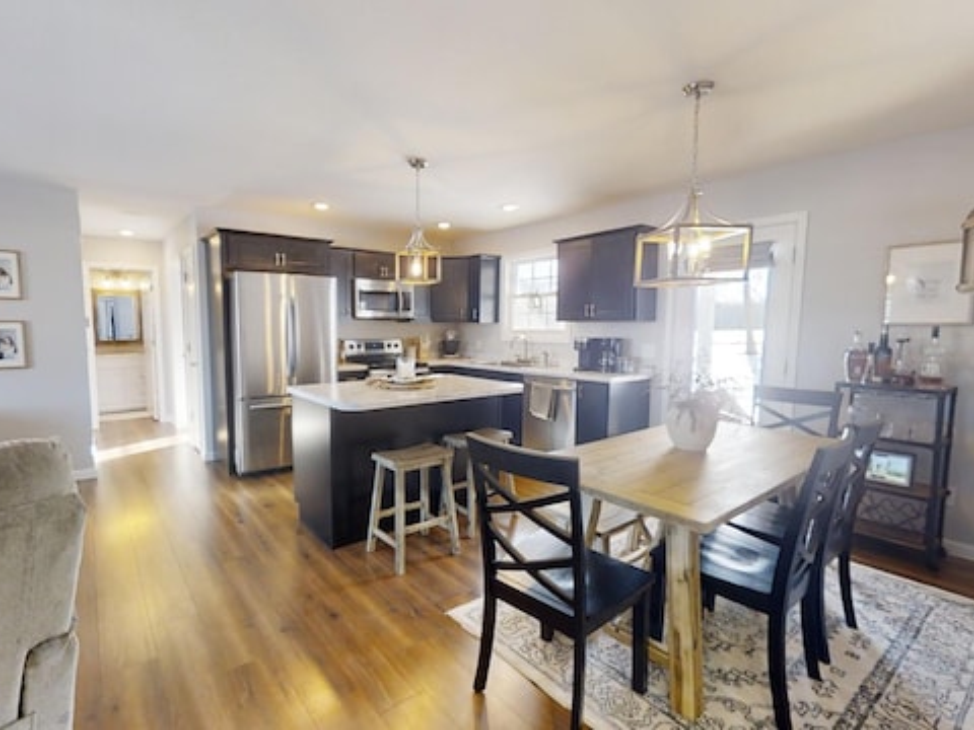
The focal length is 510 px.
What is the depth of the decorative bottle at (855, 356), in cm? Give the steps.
Opposite edges: (859, 331), (852, 382)
True span ≈ 31.2 cm
Apparent span = √((859 − 852)² + (382 − 331)²) = 51 px
Distance = focal length × true span ÷ apparent span = 510 × 31.2 ÷ 51 = 312.0 cm
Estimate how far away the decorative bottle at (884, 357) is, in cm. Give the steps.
Opposite edges: (882, 325), (882, 382)
True span ≈ 32.8 cm
Apparent span = 382 − 325 = 57 px
Distance = focal length × true span ÷ apparent span = 510 × 32.8 ÷ 57 = 293.5 cm
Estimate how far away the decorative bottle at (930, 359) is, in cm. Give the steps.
Opposite edges: (933, 326), (931, 385)
True span ≈ 34.0 cm
Apparent span = √((933 − 931)² + (385 − 326)²) = 59 px
Distance = focal length × true span ÷ apparent span = 510 × 34.0 ÷ 59 = 293.9 cm
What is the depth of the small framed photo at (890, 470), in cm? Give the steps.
Opposite edges: (868, 466), (913, 472)
True span ≈ 26.5 cm
Apparent span = √((913 − 868)² + (472 − 466)²) = 45 px
Distance = focal length × true span ÷ apparent span = 510 × 26.5 ÷ 45 = 300.3 cm
